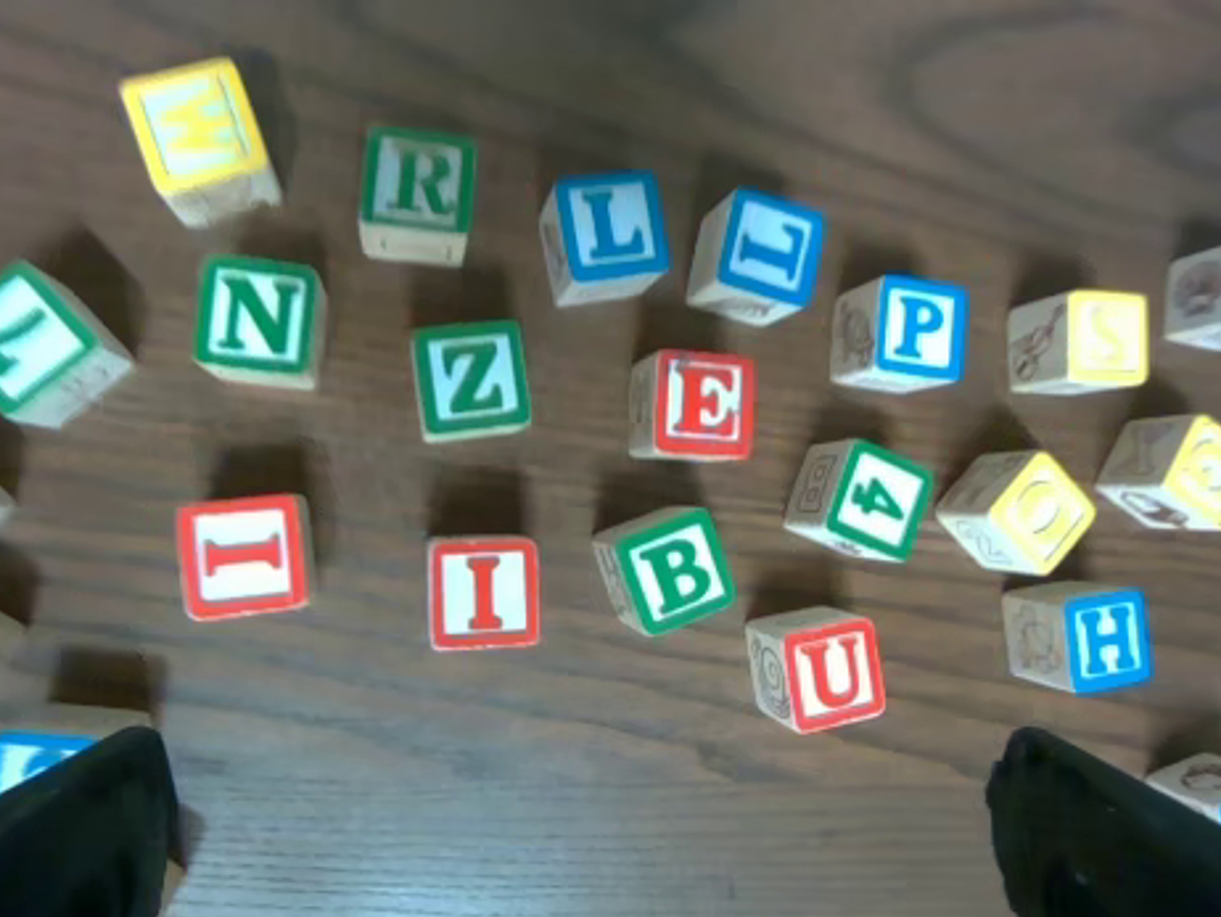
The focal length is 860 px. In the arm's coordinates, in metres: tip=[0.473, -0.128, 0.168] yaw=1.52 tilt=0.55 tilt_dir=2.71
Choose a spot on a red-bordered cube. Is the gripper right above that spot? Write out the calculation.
Red-bordered cube: at (482, 569)
Going straight down, the gripper lands at: (453, 626)
Gap right in the image ≈ 0.007 m
Gap up in the image ≈ 0.016 m
Image right, in the arm's axes = (cos(yaw), sin(yaw)) = (cos(1.52), sin(1.52)) = (0.051, 0.999)
Image up, in the arm's axes = (-sin(yaw), cos(yaw)) = (-0.999, 0.051)
Move = gap right × image right + gap up × image up = 0.007 × (0.051, 0.999) + 0.016 × (-0.999, 0.051) = (-0.016, 0.008) m
Target = tip + move = (0.473, -0.128) + (-0.016, 0.008) = (0.457, -0.120) m
Length of the move = √((-0.016)² + 0.008²) = 0.018 m
Lined up (within 0.02 m)? 0.018 < 0.02, so yes
